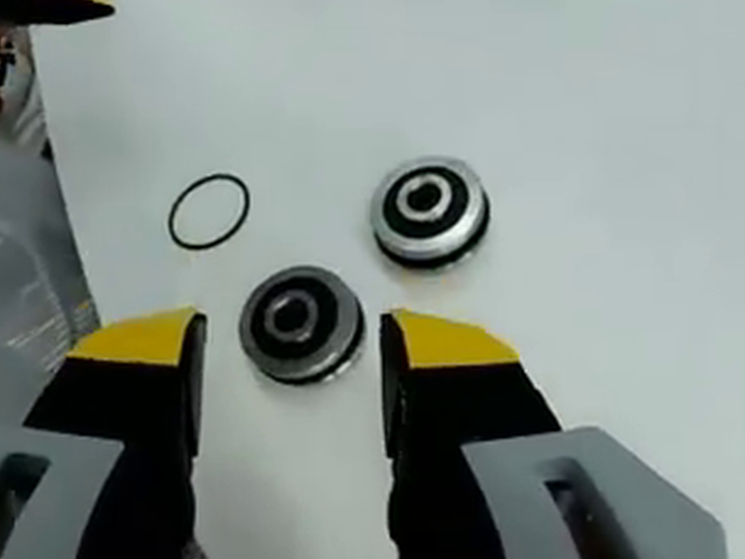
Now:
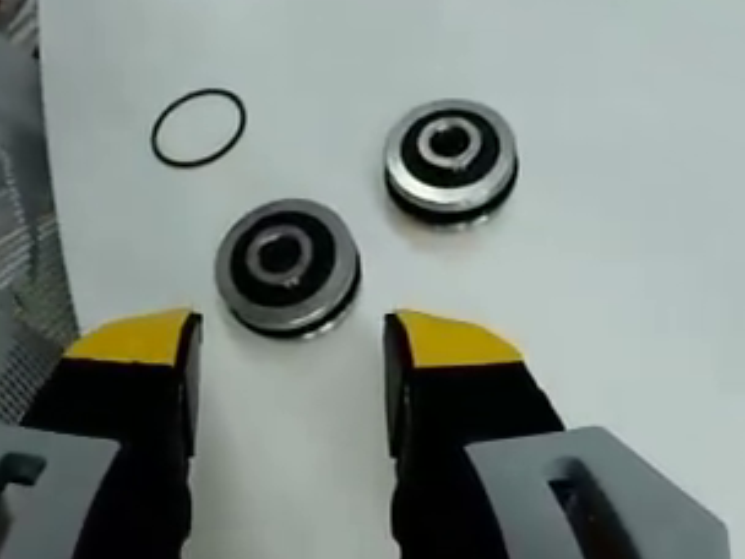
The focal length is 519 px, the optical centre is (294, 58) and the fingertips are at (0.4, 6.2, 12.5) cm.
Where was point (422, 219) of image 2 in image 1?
[411, 267]
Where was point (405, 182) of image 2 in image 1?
[391, 238]
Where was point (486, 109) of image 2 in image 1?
[454, 160]
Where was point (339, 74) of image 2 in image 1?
[325, 146]
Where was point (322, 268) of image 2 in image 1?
[328, 322]
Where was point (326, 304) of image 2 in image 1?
[335, 351]
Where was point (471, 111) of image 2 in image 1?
[441, 166]
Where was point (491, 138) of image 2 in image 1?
[460, 188]
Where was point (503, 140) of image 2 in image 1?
[471, 187]
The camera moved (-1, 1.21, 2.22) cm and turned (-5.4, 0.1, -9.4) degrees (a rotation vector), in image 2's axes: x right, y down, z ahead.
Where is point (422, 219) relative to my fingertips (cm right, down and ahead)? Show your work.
Match in image 1: (411, 267)
Lens distortion: large, but it has little effect on this depth
With the camera's turn undone = (411, 267) rotated by (5.4, -0.1, 9.4) degrees = (376, 228)
Shift in x = 376 - 422 = -46 px
Pixels from centre = 376 - 294 = 82 px
Depth = (focal length * move right - pixels from centre * move ahead) / shift = (519 * (-1) - 82 * 2.22) / (-46) = (-519 - 182.04) / (-46) = -701.04 / (-46) = 15.2 cm
Right of the camera ~ 4.0 cm
Down from the camera ~ 5.0 cm
From the fingertips = (right, down, depth) - fingertips = (4.0, 5.0, 15.2) - (0.4, 6.2, 12.5) = (3.6, -1.2, 2.7) cm
Would the fingertips close on that exact spot? no
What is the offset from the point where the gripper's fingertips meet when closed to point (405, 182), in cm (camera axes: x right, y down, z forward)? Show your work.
Match in image 1: (391, 238)
Lens distortion: small
With the camera's turn undone = (391, 238) rotated by (5.4, -0.1, 9.4) degrees = (361, 198)
Shift in x = 361 - 405 = -44 px
Pixels from centre = 361 - 294 = 67 px
Depth = (focal length * move right - pixels from centre * move ahead) / shift = (519 * (-1) - 67 * 2.22) / (-44) = (-519 - 148.74) / (-44) = -667.74 / (-44) = 15.2 cm
Right of the camera ~ 3.4 cm
Down from the camera ~ 3.8 cm
From the fingertips = (right, down, depth) - fingertips = (3.4, 3.8, 15.2) - (0.4, 6.2, 12.5) = (3.0, -2.4, 2.7) cm
Would the fingertips close on that exact spot? no
